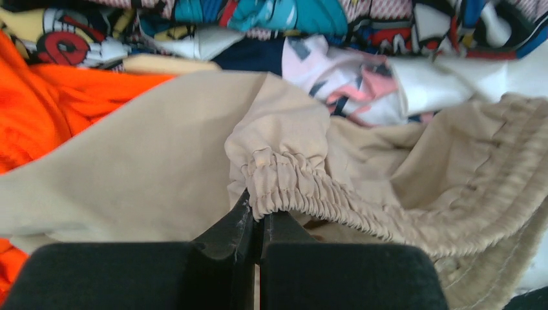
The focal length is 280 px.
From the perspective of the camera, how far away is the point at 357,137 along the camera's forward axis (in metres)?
0.250

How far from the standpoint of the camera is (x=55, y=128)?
0.204m

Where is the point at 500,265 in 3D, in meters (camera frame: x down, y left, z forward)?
(0.067, -0.140, 0.173)

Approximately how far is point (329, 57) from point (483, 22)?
0.382ft

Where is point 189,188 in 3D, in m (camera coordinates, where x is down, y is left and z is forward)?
(0.021, 0.062, 0.200)

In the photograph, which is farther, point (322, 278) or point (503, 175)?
point (503, 175)

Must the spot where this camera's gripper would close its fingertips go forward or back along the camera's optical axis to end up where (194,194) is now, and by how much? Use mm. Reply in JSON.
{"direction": "forward", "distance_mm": 51}

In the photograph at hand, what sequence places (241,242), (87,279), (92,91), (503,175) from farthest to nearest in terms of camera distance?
(92,91) → (503,175) → (241,242) → (87,279)

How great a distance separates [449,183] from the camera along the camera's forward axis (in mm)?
186

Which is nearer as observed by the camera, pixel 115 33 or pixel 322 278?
pixel 322 278

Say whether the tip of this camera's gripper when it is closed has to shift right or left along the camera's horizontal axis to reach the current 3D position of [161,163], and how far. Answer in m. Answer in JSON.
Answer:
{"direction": "left", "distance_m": 0.073}

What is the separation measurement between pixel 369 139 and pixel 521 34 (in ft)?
0.426

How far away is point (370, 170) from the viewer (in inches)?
9.42

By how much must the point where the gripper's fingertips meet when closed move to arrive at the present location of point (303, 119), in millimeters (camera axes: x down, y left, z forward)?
(-39, -22, 1)

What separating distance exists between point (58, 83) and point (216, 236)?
0.233 metres

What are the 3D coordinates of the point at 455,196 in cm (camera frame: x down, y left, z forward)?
(2.4, -11.2, 17.2)

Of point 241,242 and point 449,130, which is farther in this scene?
point 449,130

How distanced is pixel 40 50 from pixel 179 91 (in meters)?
0.125

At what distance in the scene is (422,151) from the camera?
220mm

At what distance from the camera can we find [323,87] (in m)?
0.252

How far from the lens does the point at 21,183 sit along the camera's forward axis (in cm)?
15.0

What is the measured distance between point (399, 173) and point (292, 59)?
13.3 cm

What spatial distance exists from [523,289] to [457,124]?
27.5 cm

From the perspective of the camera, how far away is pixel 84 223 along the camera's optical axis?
0.550ft

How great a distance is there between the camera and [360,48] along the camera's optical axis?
0.289m

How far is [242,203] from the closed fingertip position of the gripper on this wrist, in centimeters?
3.5

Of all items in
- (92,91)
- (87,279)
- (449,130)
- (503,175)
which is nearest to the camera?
(87,279)
